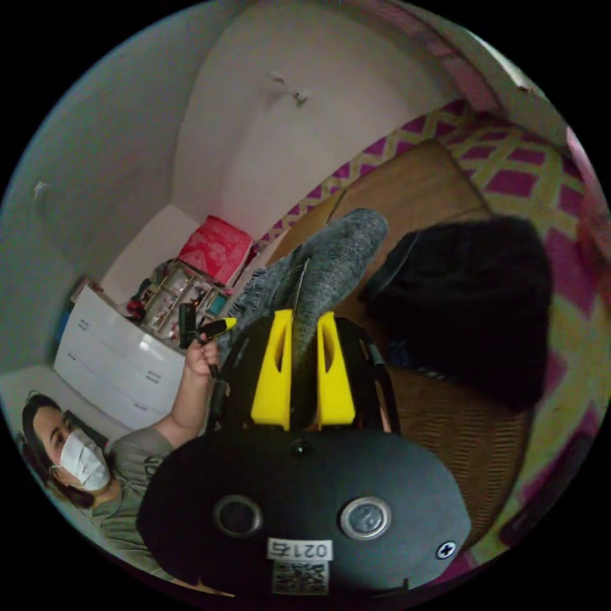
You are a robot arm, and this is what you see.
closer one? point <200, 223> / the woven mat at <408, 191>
woven mat at <408, 191>
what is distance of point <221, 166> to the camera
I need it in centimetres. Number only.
216
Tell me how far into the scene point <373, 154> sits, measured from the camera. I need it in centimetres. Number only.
141
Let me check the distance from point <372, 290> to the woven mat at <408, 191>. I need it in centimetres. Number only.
86
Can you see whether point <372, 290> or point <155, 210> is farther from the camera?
point <155, 210>
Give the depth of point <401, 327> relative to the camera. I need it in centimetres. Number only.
38
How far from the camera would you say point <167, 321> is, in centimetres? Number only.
325
